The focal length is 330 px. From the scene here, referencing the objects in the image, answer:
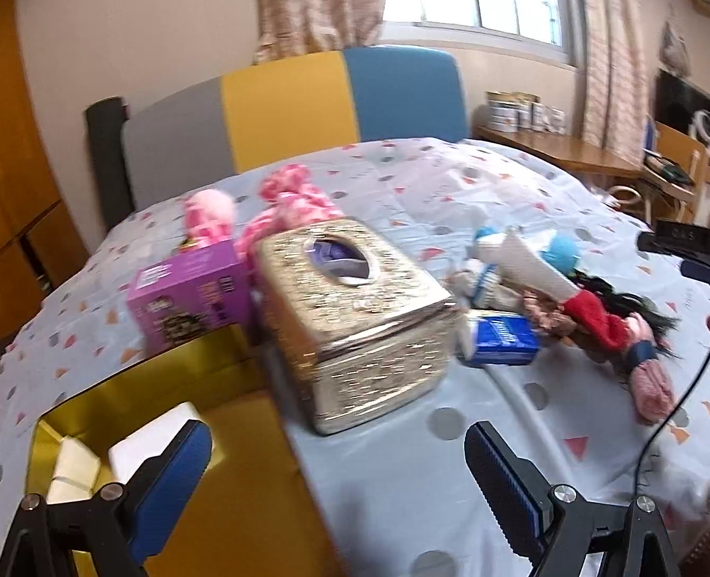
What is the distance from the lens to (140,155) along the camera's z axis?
33.44 inches

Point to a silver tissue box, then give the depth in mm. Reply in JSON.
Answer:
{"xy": [355, 320], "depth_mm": 205}

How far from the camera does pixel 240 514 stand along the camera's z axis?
0.19m

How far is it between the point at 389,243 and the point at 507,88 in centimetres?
140.6

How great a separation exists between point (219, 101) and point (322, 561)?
1.10 meters

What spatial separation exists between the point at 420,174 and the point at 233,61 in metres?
0.89

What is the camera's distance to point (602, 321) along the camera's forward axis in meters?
0.28

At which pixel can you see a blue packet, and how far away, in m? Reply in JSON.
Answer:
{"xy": [500, 335], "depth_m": 0.280}

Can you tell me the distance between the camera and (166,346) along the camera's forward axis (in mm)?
296

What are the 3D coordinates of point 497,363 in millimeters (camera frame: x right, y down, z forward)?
(137, 68, 285)

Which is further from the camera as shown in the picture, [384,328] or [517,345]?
[517,345]

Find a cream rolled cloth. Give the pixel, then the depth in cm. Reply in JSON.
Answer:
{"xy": [71, 471], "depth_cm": 18.0}

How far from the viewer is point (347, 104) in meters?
0.89

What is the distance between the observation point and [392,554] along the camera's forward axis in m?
0.16

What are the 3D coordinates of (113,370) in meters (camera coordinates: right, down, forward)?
(-0.308, 0.096, 0.325)

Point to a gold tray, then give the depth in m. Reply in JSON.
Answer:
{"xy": [233, 490], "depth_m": 0.207}

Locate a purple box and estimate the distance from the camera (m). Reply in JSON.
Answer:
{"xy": [191, 301], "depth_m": 0.282}

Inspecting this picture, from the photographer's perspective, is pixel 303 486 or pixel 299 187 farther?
pixel 299 187

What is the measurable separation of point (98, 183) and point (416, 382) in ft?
4.22

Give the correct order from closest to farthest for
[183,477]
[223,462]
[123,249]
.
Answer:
1. [183,477]
2. [223,462]
3. [123,249]

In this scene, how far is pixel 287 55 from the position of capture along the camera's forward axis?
0.94 meters

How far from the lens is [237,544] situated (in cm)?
17.0

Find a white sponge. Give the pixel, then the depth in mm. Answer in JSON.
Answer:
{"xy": [147, 439], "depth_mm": 225}
